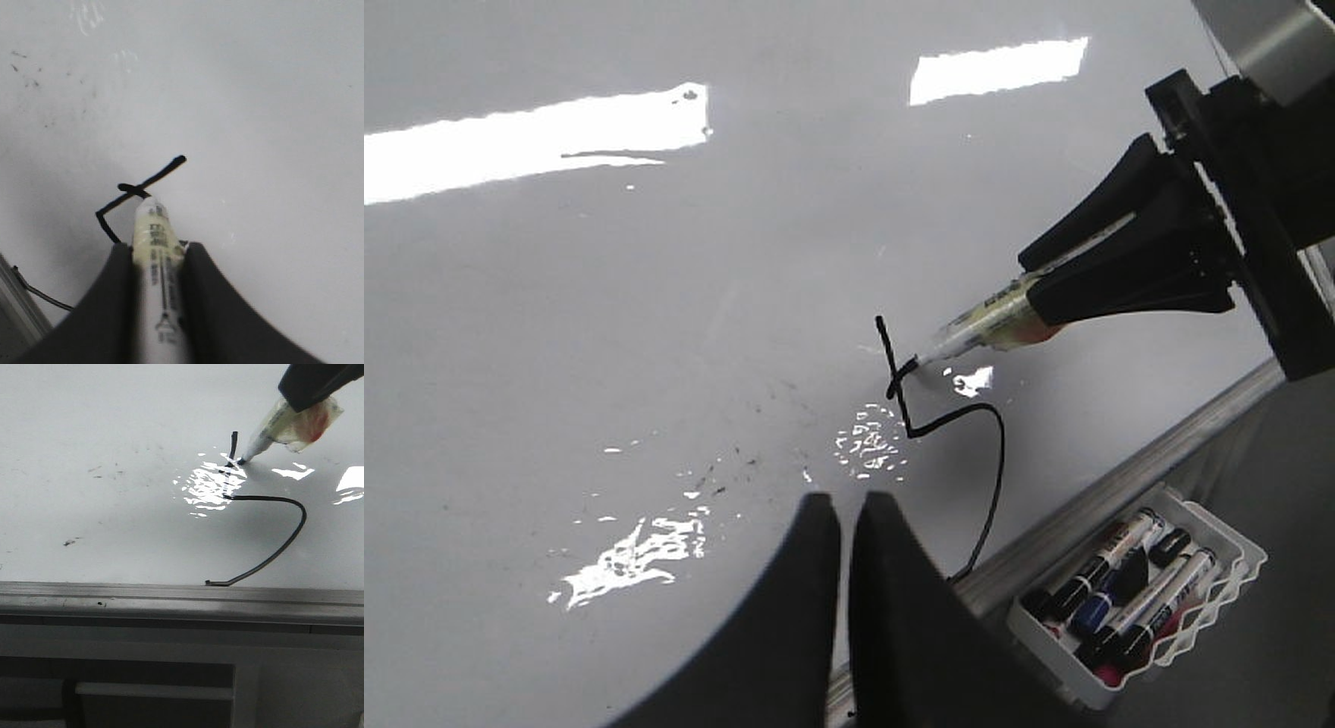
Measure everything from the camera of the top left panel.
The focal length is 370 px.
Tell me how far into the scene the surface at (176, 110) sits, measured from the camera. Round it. It's about 8 inches away.
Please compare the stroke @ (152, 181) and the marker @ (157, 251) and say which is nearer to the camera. The marker is closer.
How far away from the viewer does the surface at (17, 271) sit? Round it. Estimated at 9 inches.
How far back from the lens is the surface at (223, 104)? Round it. 7 inches, roughly.
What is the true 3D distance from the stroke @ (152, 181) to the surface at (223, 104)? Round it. approx 2 inches
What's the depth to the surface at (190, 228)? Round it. I'd estimate 8 inches.
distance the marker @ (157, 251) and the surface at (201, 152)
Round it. About 4 inches, straight-line.
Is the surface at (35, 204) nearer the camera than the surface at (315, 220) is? No
